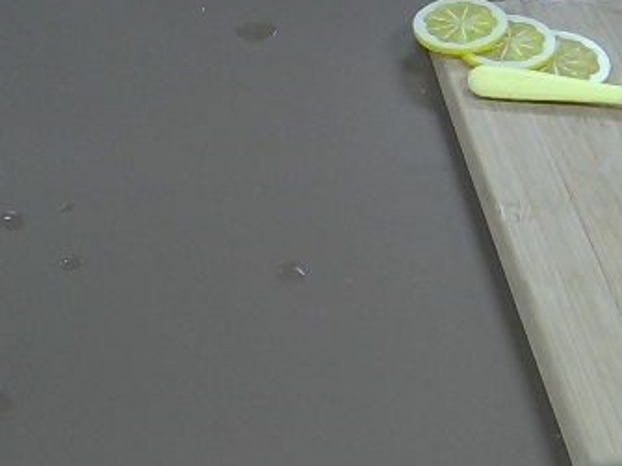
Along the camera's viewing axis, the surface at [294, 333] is 41.6 cm out.
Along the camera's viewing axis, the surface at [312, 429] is 38.0 cm out.
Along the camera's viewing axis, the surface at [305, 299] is 42.9 cm out.
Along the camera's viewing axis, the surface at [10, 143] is 49.9 cm out.
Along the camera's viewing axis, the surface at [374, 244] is 45.6 cm out.
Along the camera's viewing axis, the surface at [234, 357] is 40.5 cm out.
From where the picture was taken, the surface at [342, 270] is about 44.3 cm away.
